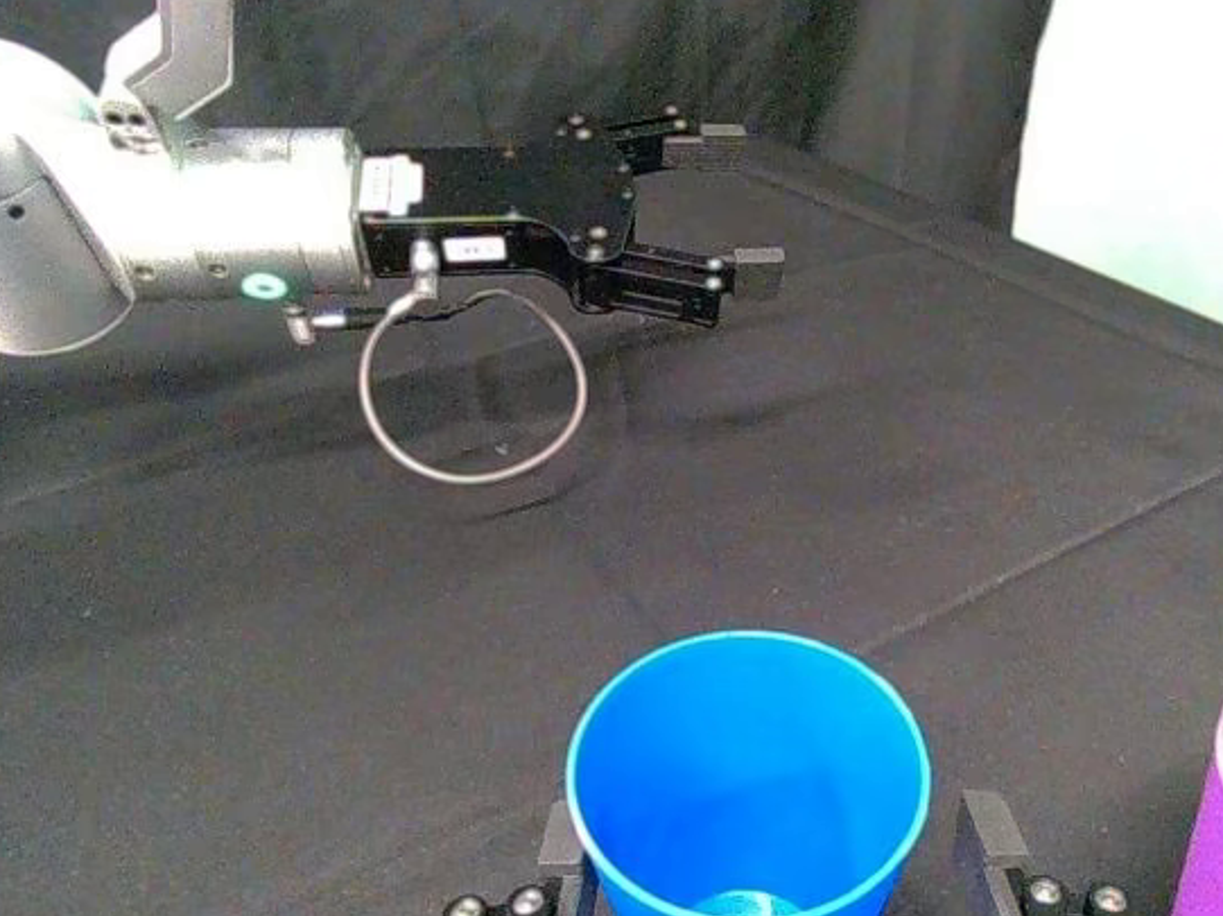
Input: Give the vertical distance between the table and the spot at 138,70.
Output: ~6.4 inches
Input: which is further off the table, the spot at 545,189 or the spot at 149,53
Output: the spot at 149,53
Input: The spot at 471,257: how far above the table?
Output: ~3.7 inches
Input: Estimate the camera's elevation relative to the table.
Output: ~8.3 inches
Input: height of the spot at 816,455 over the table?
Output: ~0.0 inches
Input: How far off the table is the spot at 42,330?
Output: ~3.4 inches
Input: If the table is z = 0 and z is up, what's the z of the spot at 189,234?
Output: ~4.5 inches
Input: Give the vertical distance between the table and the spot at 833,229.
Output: ~0.0 inches
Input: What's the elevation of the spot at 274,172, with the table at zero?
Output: ~5.0 inches
